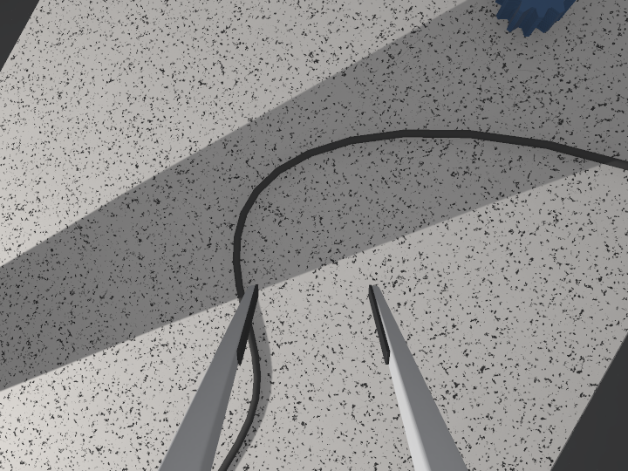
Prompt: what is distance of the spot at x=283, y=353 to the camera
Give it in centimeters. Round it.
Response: Somewhere near 26cm.

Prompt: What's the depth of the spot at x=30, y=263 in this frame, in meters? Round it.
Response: The depth is 0.29m.

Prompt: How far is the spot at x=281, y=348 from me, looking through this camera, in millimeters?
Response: Estimated at 261mm.

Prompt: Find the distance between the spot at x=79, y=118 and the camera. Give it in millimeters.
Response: Roughly 293mm.

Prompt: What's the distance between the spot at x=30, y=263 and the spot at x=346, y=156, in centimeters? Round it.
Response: Approximately 26cm.

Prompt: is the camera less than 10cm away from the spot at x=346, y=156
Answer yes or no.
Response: no

